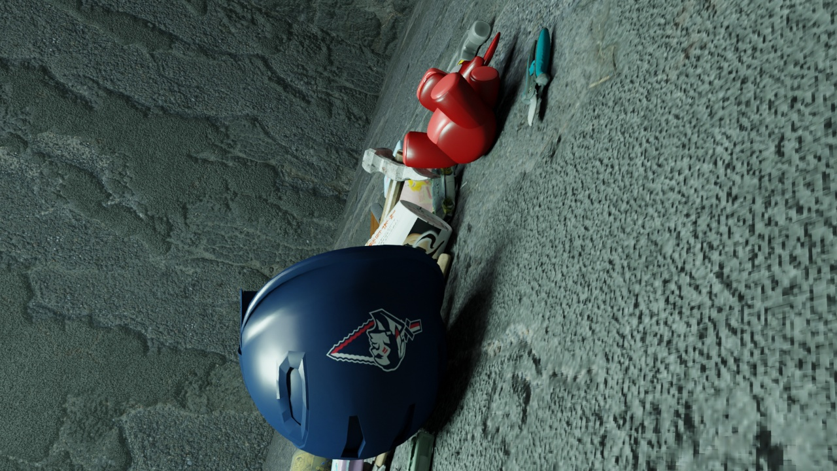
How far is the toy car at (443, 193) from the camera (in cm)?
90.9
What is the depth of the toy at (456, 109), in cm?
84.1
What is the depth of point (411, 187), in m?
0.957
